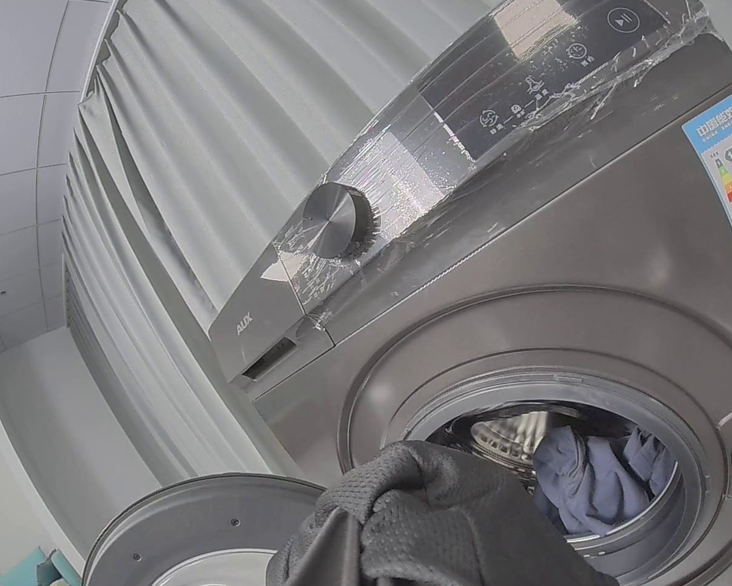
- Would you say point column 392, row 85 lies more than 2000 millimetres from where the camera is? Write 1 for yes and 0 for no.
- 0
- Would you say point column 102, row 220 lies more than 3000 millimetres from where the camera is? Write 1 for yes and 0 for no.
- 0
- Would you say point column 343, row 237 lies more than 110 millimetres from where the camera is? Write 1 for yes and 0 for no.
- 1
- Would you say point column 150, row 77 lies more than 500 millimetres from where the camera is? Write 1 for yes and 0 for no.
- 1
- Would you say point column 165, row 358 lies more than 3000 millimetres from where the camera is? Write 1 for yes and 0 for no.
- 0
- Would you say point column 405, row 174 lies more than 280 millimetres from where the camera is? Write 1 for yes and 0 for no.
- 0
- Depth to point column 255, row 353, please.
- Close to 351 millimetres.
